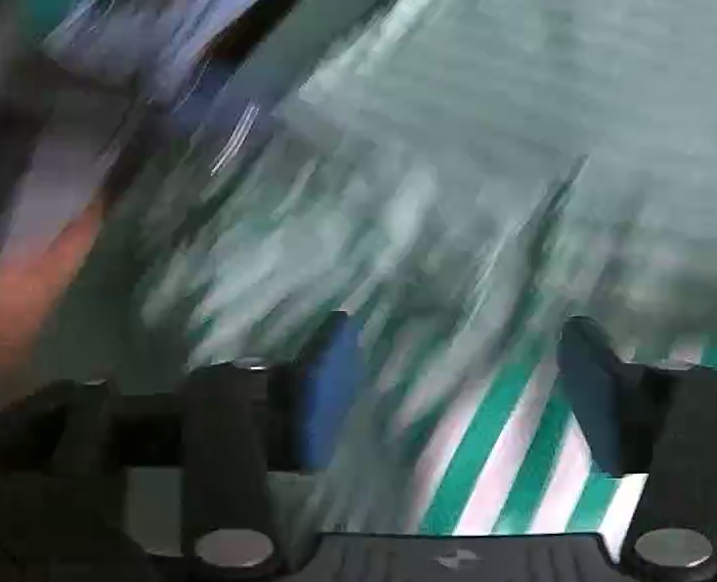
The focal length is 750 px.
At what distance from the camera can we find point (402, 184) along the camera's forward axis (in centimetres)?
36.9

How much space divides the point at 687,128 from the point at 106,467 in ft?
1.01

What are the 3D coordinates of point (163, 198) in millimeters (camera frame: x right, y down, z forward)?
(-126, -56, 465)

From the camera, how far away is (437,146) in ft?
1.25

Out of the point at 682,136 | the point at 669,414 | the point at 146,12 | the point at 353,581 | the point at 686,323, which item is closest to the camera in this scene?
the point at 353,581

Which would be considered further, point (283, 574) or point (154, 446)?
point (154, 446)

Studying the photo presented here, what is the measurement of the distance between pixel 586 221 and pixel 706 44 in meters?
0.12

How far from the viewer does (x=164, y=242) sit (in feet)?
1.43

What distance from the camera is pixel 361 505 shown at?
0.29 metres

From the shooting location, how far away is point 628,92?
1.119ft

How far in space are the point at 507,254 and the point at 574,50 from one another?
0.14 meters

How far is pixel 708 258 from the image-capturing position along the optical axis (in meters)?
0.27

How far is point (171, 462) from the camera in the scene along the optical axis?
94mm

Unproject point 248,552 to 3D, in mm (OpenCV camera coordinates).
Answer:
(-10, 23, 62)

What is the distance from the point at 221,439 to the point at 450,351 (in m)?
0.22

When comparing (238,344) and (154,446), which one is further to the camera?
(238,344)

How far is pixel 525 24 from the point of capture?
1.337ft
